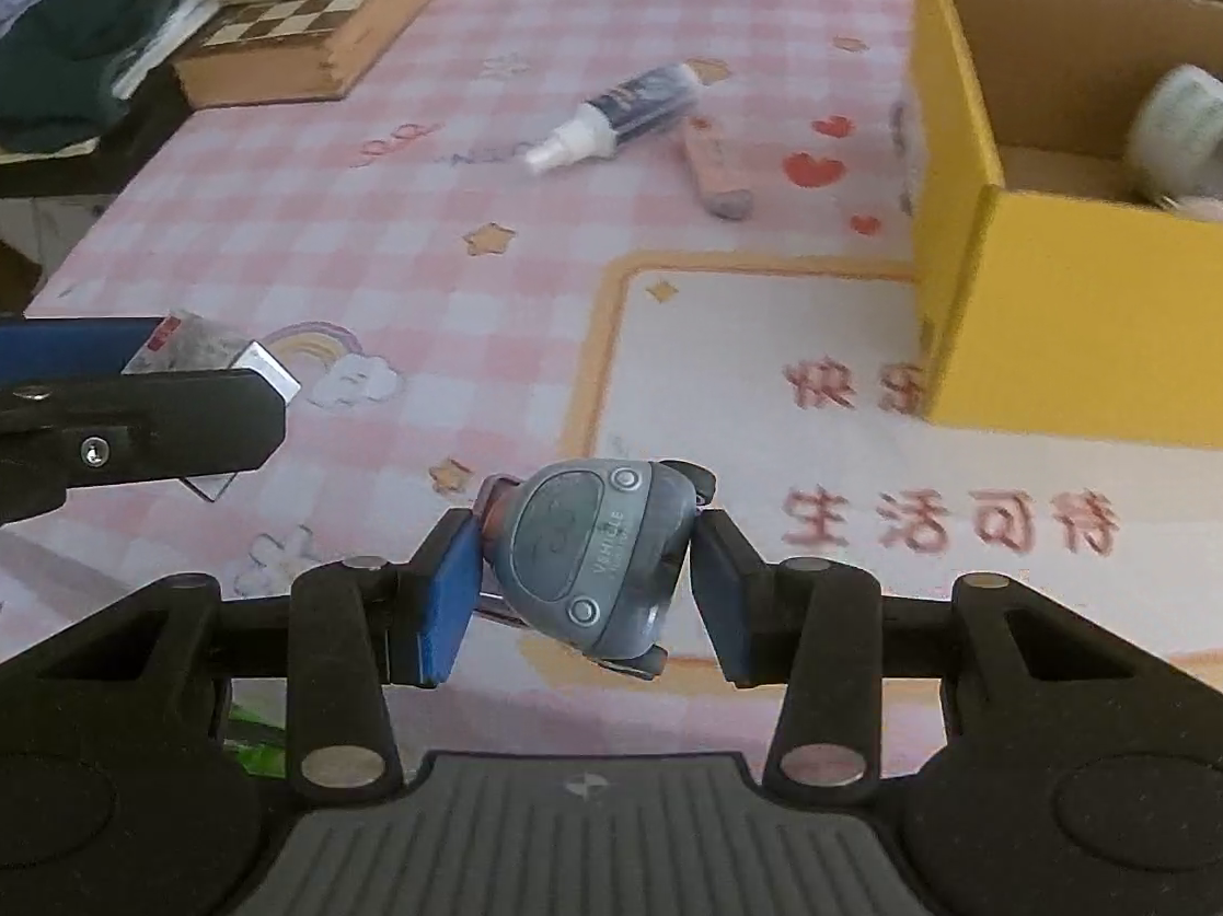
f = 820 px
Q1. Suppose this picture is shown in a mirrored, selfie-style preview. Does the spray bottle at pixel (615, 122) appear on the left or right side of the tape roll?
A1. Right

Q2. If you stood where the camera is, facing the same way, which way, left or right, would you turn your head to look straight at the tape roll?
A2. Right

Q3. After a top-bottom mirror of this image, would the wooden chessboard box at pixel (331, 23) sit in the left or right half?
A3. Left

